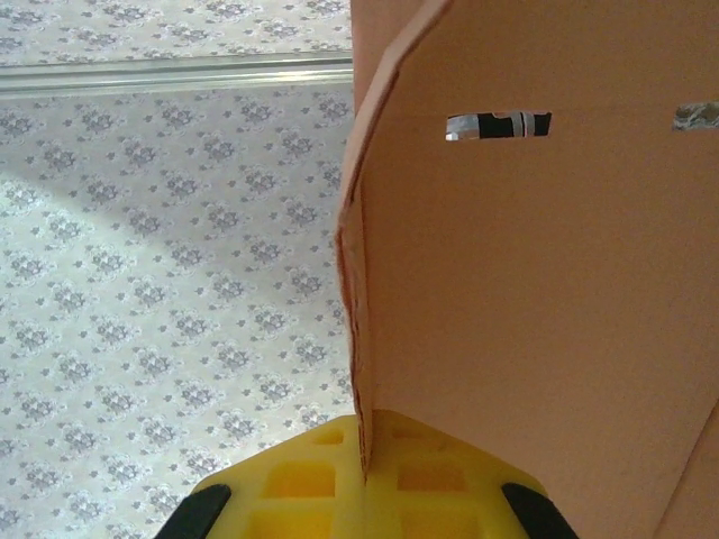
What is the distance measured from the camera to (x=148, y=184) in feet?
2.37

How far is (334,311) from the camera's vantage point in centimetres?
73.6

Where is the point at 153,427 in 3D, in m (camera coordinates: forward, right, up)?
(0.721, -0.344, -0.261)

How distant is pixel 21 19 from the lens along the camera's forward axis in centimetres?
56.8

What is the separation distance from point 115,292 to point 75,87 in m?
0.34

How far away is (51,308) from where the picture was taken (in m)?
0.71

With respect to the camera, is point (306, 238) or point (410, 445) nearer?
point (410, 445)

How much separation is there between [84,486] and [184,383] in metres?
0.23

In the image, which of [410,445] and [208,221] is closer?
[410,445]

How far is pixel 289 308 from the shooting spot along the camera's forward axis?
73.3cm

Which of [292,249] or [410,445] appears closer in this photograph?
[410,445]

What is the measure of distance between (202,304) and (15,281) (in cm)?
30.6

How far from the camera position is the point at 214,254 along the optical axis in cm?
72.7

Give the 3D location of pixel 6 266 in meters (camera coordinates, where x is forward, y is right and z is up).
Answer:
(0.709, -0.580, 0.005)

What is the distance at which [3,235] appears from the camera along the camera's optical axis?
709mm

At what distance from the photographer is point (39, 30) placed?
23.34 inches

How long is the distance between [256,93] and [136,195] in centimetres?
26.2

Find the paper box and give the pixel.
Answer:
(539, 282)
